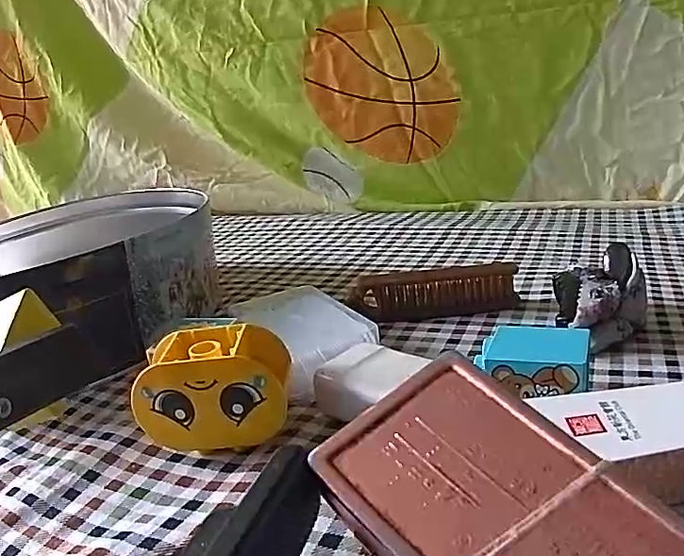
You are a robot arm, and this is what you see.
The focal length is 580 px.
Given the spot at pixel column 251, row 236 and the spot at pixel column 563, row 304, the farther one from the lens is the spot at pixel column 251, row 236.
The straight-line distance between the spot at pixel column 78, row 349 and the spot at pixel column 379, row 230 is 39 centimeters.
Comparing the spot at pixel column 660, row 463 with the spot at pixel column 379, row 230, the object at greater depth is the spot at pixel column 379, row 230.
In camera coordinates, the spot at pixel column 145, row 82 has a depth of 63 centimeters.
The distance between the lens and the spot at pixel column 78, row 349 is 16 centimeters.
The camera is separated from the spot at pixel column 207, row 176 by 66 centimeters.
